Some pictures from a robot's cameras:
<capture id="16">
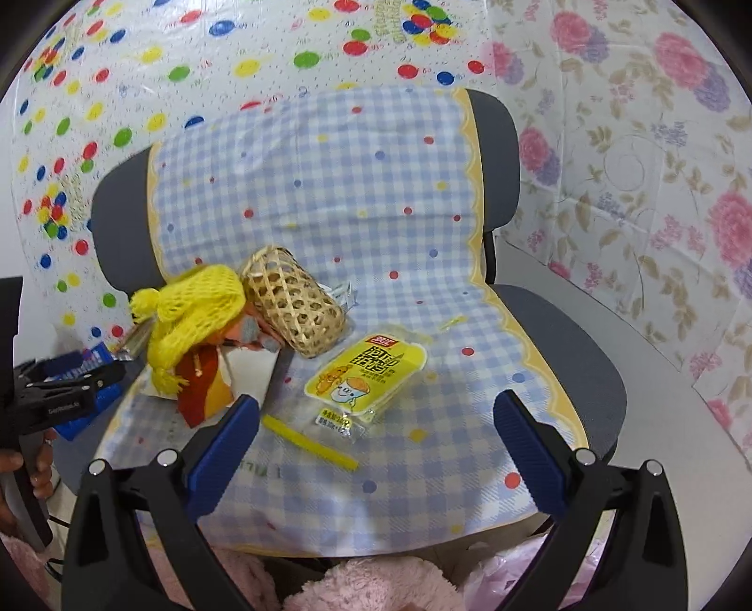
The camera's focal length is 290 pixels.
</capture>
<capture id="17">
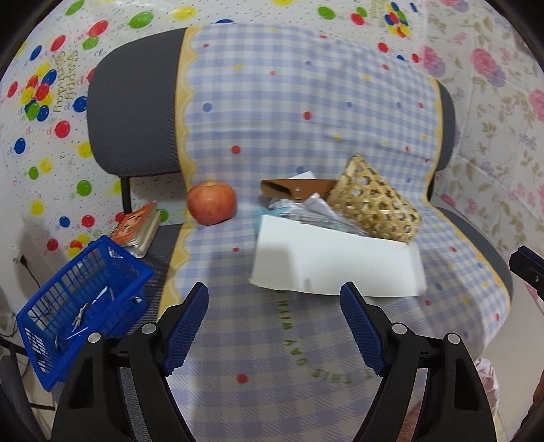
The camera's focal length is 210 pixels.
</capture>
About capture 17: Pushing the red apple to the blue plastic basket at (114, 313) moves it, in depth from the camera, closer
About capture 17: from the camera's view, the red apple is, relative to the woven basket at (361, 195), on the left.
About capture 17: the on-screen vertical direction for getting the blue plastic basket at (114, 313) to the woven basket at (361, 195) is up
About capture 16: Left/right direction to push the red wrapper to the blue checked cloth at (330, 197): right.
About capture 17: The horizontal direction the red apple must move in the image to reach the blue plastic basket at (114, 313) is left.
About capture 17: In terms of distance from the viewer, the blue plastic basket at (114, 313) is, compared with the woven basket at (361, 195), closer.
